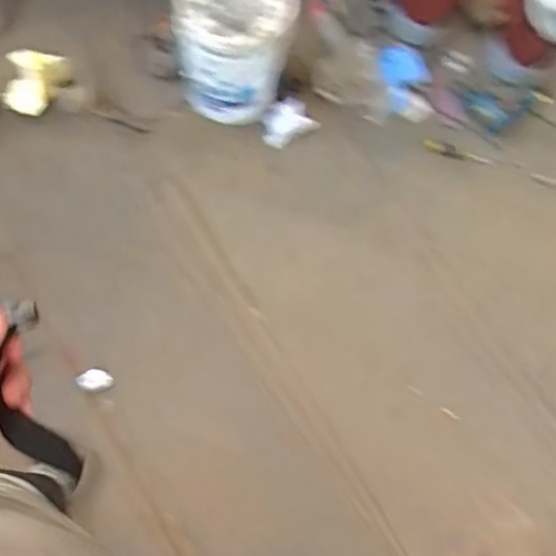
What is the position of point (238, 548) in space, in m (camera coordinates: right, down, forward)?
(-0.099, 0.683, 1.454)

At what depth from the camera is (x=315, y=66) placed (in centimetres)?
192.4

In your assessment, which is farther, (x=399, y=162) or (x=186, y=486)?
(x=399, y=162)

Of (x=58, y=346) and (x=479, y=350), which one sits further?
(x=479, y=350)

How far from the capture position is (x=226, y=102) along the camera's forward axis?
1.804 meters

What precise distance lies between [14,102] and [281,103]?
2.620 feet

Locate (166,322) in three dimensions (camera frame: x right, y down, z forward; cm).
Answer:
(-30.5, 12.3, 161.4)

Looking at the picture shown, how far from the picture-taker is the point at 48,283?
1.562 metres

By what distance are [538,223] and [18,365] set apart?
1.606 m

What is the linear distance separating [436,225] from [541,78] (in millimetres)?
580

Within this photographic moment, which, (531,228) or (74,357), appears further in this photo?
(531,228)

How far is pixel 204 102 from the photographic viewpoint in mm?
1841

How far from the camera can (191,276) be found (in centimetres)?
167.8

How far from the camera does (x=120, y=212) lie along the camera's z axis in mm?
1665

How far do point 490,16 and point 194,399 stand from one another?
53.63 inches

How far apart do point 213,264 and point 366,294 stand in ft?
1.397

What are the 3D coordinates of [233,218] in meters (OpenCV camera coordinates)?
(-0.134, -0.162, 1.764)

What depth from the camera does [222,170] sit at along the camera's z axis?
181.5cm

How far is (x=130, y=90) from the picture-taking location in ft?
6.129

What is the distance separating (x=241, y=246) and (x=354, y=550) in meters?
0.865

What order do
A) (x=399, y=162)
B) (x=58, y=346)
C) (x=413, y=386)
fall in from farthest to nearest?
(x=399, y=162) → (x=413, y=386) → (x=58, y=346)

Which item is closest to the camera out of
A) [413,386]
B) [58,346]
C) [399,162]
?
[58,346]

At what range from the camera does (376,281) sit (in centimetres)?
171.4
